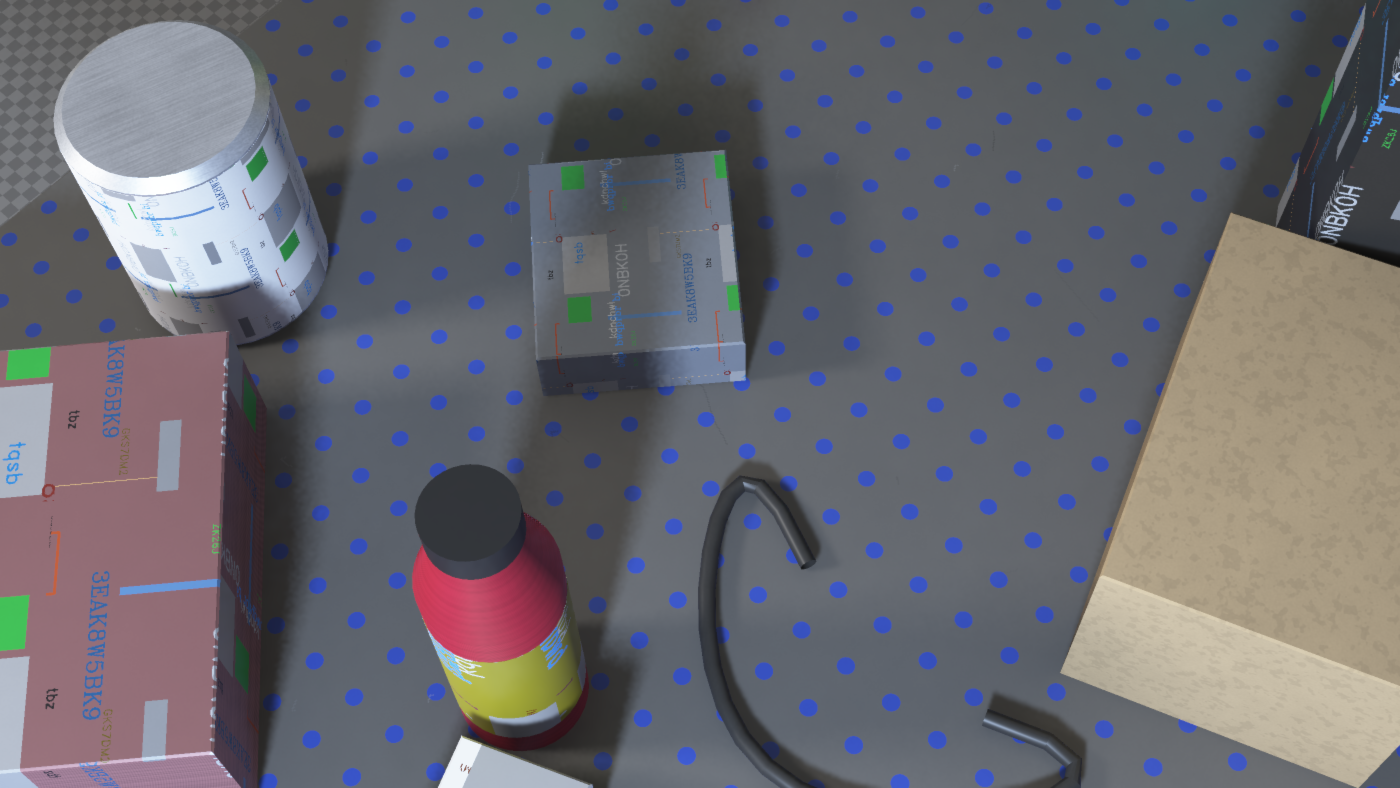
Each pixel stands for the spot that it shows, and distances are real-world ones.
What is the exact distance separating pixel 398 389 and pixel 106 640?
0.155 meters

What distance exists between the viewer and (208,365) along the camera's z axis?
657mm

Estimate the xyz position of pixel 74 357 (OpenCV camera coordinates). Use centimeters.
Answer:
(-21.7, -1.3, 66.0)

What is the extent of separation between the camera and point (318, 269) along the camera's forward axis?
28.71 inches

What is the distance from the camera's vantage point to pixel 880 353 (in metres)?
0.721

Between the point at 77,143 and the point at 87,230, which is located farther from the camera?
the point at 87,230

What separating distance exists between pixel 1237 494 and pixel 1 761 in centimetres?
39.4

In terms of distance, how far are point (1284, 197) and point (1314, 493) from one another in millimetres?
180

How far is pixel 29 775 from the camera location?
0.595 m

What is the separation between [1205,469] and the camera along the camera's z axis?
59.9cm

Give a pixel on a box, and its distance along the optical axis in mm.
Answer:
[635,273], 706 mm

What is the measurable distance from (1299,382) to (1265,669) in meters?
0.094

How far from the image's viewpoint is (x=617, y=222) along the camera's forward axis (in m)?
0.717

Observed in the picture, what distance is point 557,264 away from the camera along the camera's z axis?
70.9 cm

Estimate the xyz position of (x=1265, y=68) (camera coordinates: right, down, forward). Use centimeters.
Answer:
(23.1, -13.3, 77.9)

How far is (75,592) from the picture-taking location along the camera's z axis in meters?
0.618

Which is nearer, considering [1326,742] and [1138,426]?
[1326,742]

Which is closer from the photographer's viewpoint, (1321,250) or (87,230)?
(1321,250)
